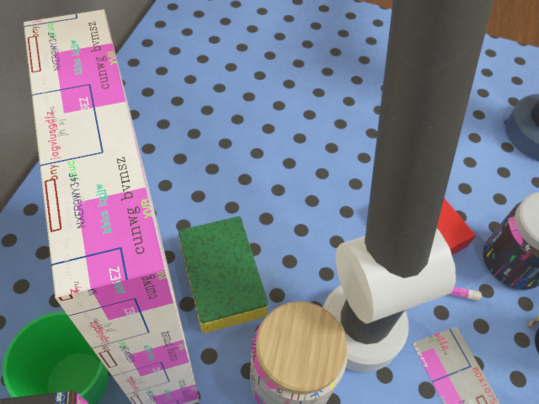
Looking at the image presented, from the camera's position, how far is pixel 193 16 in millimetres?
830

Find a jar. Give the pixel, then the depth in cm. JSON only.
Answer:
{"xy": [297, 355], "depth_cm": 44.5}

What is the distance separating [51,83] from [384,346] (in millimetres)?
380

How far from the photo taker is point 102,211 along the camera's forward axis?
29.6 centimetres

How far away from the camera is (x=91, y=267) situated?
27.8cm

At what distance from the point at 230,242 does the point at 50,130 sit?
289mm

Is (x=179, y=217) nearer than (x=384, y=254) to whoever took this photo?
No

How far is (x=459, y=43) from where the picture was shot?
0.283 metres

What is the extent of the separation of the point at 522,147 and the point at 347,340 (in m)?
0.367

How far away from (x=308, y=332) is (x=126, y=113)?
0.236 metres

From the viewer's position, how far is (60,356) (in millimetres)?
539

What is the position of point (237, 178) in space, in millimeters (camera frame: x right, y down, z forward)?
(-40, -29, 675)

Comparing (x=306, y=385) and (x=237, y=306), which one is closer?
(x=306, y=385)

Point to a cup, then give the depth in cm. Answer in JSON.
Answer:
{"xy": [53, 360], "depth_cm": 53.4}

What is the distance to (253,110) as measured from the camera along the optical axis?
73.5 cm

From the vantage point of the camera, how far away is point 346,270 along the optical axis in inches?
17.76

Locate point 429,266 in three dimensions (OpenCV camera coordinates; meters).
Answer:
(0.123, 0.050, 0.423)

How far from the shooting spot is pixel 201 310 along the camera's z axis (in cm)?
54.4

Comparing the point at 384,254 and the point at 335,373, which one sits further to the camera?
the point at 335,373
